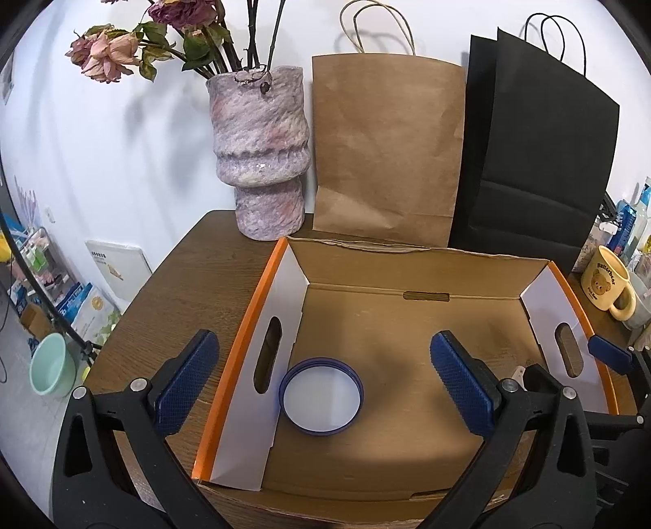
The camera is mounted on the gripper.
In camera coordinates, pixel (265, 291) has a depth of 0.192 m.
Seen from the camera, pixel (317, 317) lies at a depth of 0.252 m.
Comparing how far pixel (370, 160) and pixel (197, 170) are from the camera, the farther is pixel (197, 170).
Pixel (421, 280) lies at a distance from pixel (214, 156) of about 0.395 m.
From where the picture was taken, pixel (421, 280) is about 0.260 m away.
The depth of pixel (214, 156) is 0.397 m.
